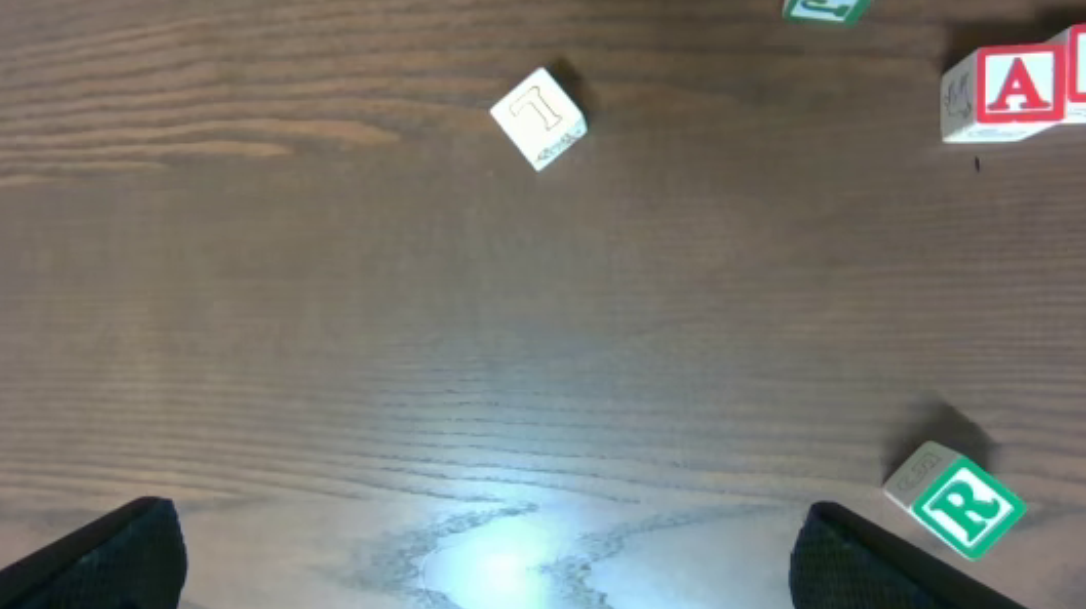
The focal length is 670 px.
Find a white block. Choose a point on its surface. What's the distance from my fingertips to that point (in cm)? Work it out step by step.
Where the fingertips would meet: at (474, 535), depth: about 9.5 cm
White block: at (1002, 87), depth: about 24.7 cm
Forward = object depth - fingertip depth = 24.7 - 9.5 = 15.2 cm
Right of the fingertips: about 19.6 cm
Down from the fingertips: about -11.4 cm
Distance = sqrt(forward^2 + right^2 + down^2) = sqrt(15.2^2 + 19.6^2 + (-11.4)^2) = 27.3 cm
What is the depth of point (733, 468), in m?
0.299
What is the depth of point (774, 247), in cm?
29.5
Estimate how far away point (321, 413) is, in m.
0.341
